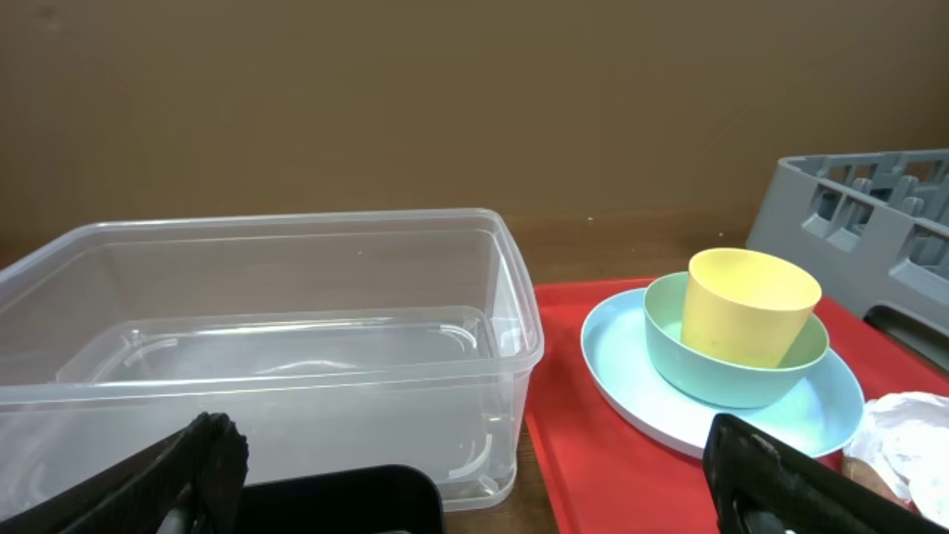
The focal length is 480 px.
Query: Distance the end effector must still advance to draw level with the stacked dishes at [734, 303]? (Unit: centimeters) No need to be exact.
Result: About 17 cm.
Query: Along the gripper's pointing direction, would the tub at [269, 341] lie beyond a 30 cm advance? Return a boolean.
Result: False
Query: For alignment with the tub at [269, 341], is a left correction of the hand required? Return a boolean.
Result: True
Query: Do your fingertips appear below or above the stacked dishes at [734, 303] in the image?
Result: Below.
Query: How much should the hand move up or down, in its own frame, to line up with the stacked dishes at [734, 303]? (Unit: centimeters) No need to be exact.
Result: Down: 7 cm.
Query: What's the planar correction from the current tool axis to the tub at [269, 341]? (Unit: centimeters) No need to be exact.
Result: Left: 17 cm, then down: 15 cm.
